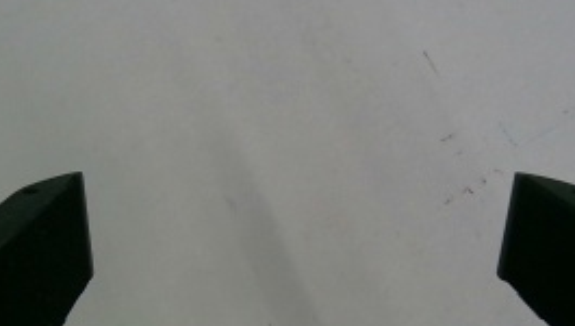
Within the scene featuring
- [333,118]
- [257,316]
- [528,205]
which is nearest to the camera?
[528,205]

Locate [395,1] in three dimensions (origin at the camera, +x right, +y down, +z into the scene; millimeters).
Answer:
(56, -85, 253)

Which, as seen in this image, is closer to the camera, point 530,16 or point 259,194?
point 259,194

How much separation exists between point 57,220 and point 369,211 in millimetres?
171

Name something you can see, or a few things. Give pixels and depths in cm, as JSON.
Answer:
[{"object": "bare white tabletop", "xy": [313, 70], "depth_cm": 24.3}]

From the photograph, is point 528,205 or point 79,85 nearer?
point 528,205

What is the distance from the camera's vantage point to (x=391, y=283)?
22.5 centimetres

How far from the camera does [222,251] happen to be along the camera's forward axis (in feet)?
0.730

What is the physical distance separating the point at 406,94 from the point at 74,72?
0.170 metres

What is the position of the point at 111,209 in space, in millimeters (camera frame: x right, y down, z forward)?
(-86, 23, 223)

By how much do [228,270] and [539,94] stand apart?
0.586 ft

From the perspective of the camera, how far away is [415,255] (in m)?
0.228

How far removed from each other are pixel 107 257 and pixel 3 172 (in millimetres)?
69

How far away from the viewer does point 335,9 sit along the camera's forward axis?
25.0 centimetres

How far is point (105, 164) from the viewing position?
0.745 feet

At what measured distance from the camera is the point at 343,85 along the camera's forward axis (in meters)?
0.242

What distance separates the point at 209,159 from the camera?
0.231 m

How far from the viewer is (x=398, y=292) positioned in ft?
0.735
